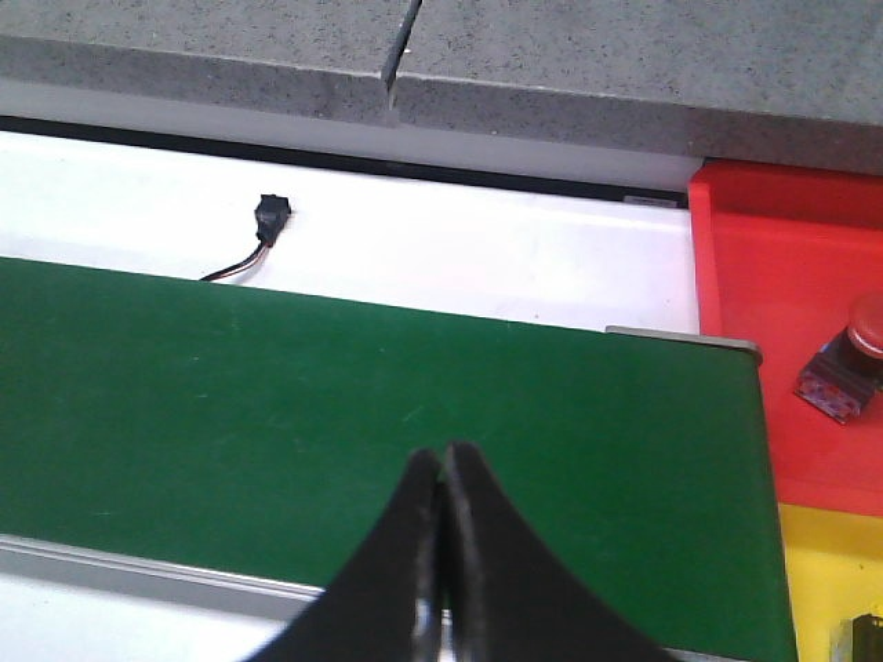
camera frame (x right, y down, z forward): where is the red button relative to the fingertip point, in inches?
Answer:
(8.6, -1.3, 9.4)
